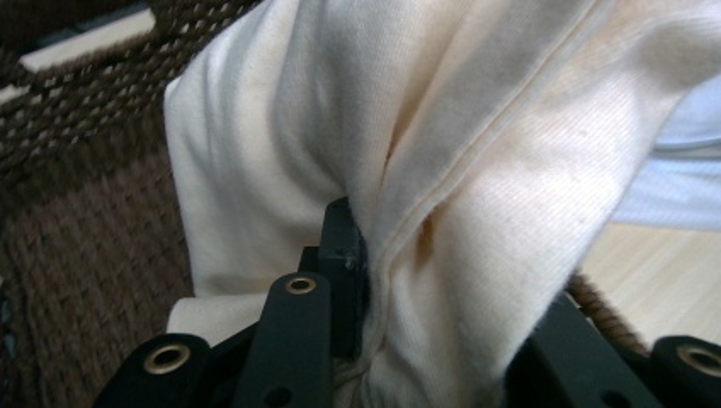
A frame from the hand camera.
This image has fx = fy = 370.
### What's the distance from my viewpoint to the spot at (599, 147) (m)? Round it.
Around 0.06 meters.

### What's the distance from my viewpoint to the cloth at pixel (442, 170) (m)? Round it.
Around 0.07 meters.

### What's the distance from my viewpoint to the spot at (329, 39) (m)? Round it.
Around 0.08 meters.

### What's the distance from my viewpoint to the spot at (0, 216) (m)? Round it.
Around 0.27 meters.

